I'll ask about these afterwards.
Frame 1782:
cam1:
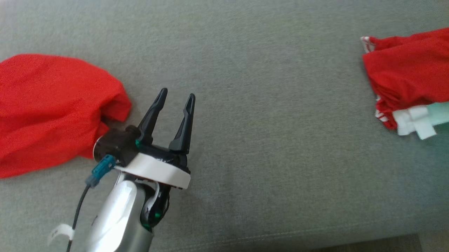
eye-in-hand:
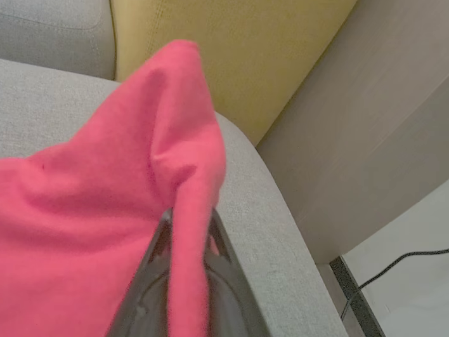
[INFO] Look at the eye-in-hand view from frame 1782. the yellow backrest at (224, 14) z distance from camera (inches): 17.5
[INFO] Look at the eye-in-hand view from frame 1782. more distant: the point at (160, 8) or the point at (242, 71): point at (242, 71)
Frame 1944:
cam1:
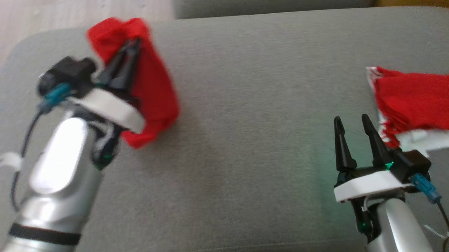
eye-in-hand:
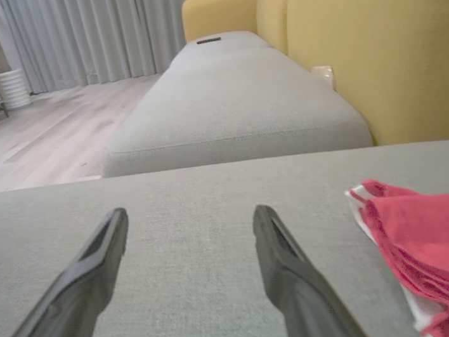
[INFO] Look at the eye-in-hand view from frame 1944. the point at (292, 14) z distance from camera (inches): 54.2
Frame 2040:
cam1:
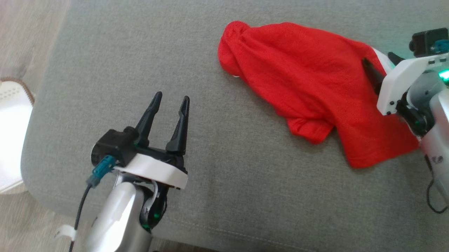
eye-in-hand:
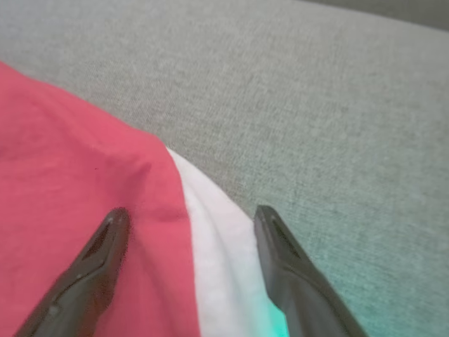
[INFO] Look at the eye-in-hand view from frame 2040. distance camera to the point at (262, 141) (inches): 5.4
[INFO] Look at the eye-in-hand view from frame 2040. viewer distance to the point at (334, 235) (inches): 4.5
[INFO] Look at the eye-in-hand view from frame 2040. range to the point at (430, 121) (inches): 5.7
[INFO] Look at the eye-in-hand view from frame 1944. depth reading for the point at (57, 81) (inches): 144.3
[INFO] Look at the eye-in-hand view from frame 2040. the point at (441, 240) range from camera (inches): 4.6
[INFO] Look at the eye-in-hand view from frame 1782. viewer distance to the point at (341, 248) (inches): 28.7
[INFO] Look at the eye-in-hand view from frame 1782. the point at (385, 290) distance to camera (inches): 26.1
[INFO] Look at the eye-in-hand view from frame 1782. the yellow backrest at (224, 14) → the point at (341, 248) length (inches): 21.8
